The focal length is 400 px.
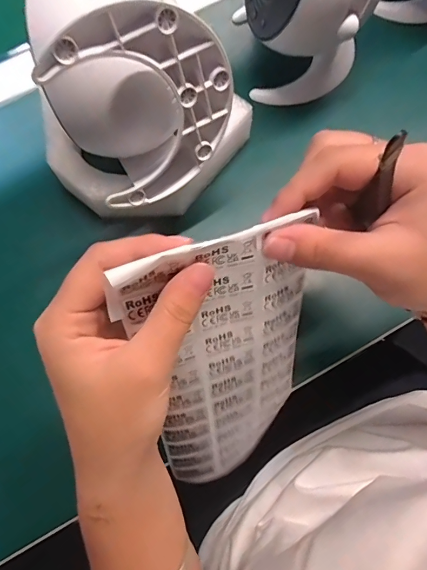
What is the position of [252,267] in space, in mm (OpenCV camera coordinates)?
(19, -8, 196)

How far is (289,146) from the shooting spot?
381 millimetres

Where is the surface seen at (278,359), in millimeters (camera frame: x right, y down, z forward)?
(42, 49, 255)

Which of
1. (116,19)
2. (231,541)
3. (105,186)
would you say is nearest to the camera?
(116,19)

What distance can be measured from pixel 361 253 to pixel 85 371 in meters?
0.135

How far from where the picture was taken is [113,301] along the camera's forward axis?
0.184 metres

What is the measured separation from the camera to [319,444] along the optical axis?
37.7 centimetres

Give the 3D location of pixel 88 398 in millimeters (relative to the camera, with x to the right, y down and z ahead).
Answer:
(-58, 53, 181)

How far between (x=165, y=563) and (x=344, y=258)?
0.199 metres

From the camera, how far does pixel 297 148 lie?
0.382 metres

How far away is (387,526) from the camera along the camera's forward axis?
0.749 ft

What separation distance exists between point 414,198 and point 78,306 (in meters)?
0.157

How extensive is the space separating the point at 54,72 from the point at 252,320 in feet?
0.533

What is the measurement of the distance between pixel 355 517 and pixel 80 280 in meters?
0.223

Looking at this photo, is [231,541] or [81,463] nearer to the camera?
[81,463]

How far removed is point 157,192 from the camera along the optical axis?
1.036 ft

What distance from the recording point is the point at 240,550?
348mm

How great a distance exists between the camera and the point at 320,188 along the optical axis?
0.186 m

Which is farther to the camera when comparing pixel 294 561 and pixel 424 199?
pixel 294 561

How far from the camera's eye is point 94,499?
19.1cm

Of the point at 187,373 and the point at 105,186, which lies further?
the point at 105,186

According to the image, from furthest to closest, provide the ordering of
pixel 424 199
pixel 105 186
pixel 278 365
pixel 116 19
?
pixel 105 186, pixel 278 365, pixel 116 19, pixel 424 199

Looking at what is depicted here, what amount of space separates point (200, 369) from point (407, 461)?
214mm
